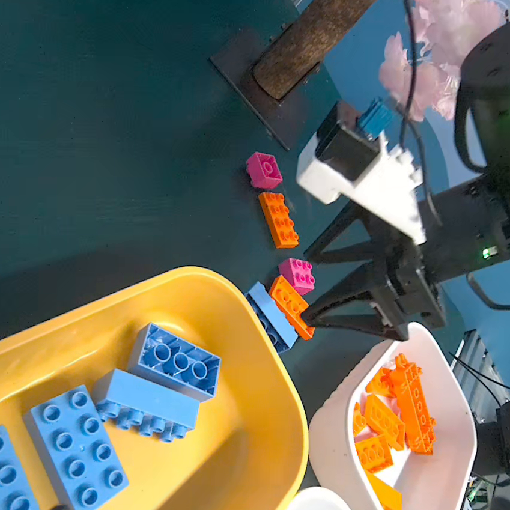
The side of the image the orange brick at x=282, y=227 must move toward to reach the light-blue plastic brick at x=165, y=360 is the left.
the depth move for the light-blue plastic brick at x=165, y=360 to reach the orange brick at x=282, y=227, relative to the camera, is farther
